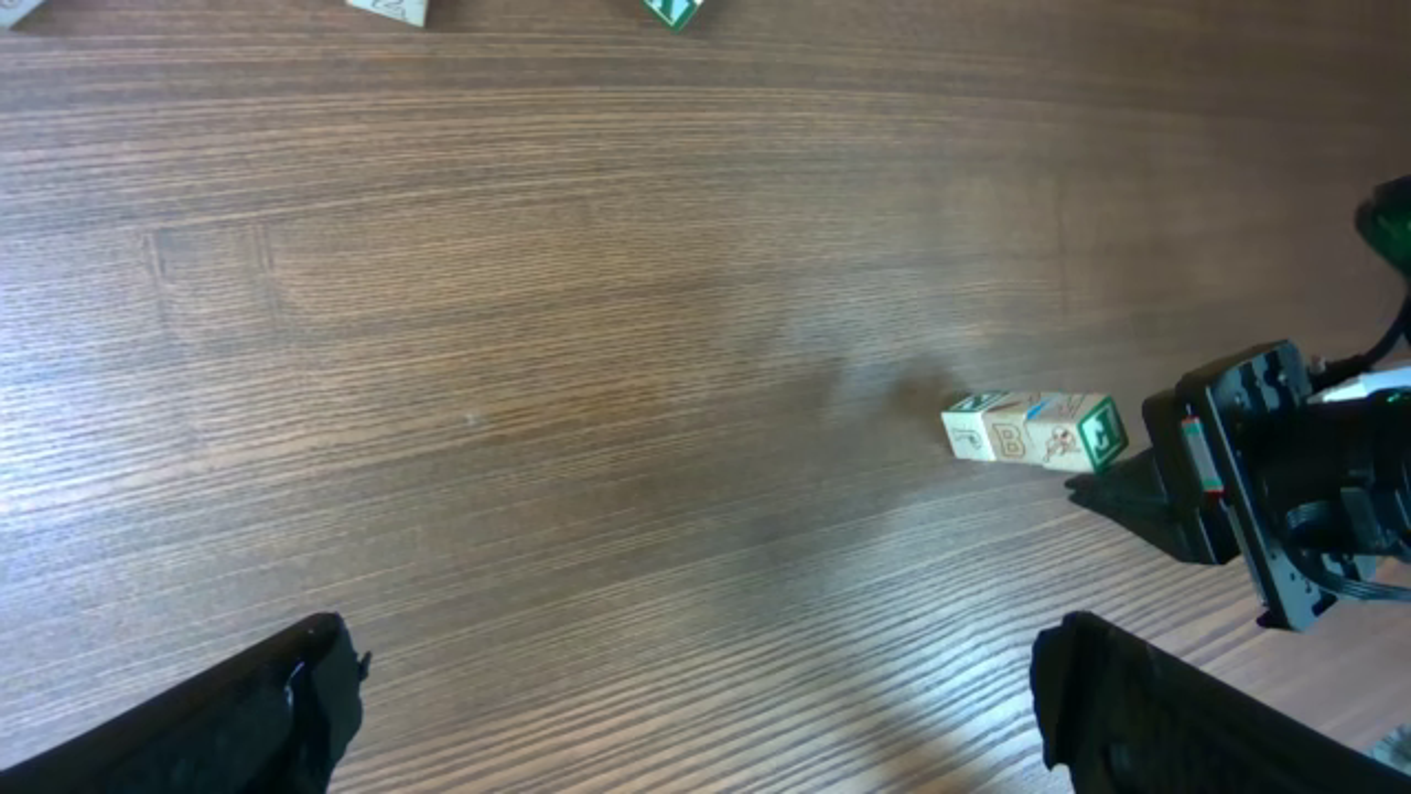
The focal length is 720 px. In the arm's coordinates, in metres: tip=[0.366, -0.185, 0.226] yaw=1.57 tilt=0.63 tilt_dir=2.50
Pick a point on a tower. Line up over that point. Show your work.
Tower: at (1032, 431)
Where the gripper would land: (489, 489)
Offset right in the picture ≈ 0.259 m
Offset up in the picture ≈ 0.028 m
Picture right, in the arm's axes = (cos(yaw), sin(yaw)) = (cos(1.57), sin(1.57)) = (0.001, 1.000)
Picture up, in the arm's axes = (-sin(yaw), cos(yaw)) = (-1.000, 0.001)
Move = offset right · picture right + offset up · picture up = 0.259 · (0.001, 1.000) + 0.028 · (-1.000, 0.001) = (-0.028, 0.259) m
Goal = tip + move = (0.366, -0.185) + (-0.028, 0.259) = (0.338, 0.074) m
Length of the move = √((-0.028)² + 0.259²) = 0.261 m
Lined up already (within 0.02 m)? 0.261 ≥ 0.02, so no
